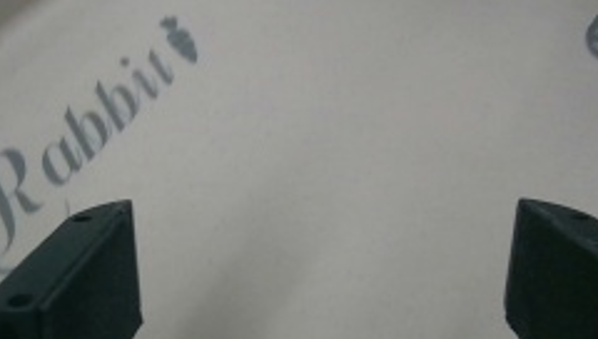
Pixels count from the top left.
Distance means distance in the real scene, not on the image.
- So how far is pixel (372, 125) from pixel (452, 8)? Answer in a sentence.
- Taking depth into account, pixel (372, 125) and pixel (452, 8) are 76 mm apart.
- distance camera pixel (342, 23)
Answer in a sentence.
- Seen from the camera, pixel (342, 23) lies at a depth of 215 mm.
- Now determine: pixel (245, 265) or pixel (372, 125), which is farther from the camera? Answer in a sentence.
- Between pixel (245, 265) and pixel (372, 125), the object deeper in the scene is pixel (372, 125).
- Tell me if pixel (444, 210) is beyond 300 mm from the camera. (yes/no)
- no
